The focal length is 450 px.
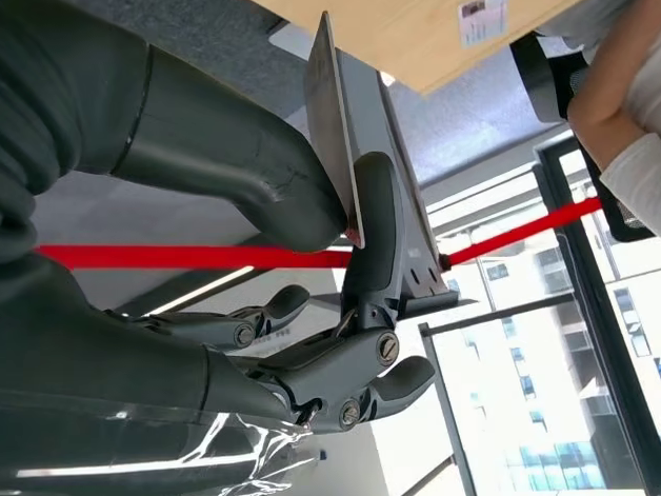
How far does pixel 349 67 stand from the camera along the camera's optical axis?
1.419 m

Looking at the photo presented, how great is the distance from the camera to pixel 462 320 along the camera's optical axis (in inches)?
155.94

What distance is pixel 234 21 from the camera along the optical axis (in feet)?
4.801

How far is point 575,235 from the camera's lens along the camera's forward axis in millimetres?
3271

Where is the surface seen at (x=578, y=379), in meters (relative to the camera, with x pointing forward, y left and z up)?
(3.364, -1.906, -1.011)

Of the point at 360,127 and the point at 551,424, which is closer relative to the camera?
the point at 360,127

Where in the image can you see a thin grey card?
(331, 122)

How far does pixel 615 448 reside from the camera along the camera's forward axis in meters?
3.196

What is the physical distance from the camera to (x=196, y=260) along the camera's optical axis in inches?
37.18

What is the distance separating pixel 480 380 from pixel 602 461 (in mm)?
1046

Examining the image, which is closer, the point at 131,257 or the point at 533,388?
the point at 131,257

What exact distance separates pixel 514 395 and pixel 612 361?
86.8cm

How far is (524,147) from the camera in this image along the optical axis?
3296 millimetres

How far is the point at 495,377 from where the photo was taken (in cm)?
375.4

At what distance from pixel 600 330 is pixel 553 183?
3.672ft

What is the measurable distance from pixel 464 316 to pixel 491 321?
24.2 centimetres

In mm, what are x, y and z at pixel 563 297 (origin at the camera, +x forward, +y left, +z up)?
(3437, -1820, -386)

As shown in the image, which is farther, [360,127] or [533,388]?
[533,388]
